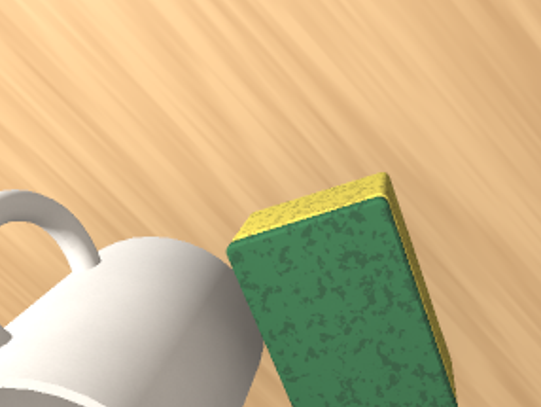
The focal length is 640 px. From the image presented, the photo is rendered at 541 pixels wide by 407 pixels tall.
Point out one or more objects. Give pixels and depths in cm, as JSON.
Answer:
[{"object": "sponge", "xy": [347, 315], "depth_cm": 21.3}]

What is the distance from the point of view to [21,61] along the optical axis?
249mm

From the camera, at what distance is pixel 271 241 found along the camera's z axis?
21.0 centimetres

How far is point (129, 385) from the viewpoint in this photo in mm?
176

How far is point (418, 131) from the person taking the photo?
227mm

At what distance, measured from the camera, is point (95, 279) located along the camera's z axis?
22.4 centimetres

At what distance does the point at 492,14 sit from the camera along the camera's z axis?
0.211 metres

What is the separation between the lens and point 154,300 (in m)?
0.214
